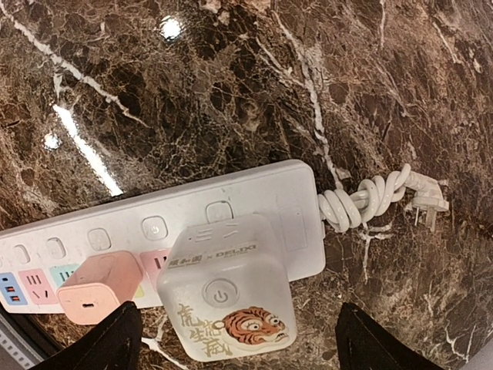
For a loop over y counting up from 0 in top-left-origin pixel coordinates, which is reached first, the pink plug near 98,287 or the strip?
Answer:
the strip
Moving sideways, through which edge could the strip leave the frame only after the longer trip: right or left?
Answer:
right
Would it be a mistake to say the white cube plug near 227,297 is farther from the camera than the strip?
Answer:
yes
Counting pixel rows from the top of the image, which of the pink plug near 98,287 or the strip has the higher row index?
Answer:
the pink plug
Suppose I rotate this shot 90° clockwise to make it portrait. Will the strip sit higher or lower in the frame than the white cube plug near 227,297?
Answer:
higher
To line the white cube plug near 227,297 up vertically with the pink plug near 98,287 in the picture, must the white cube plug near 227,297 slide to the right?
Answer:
no
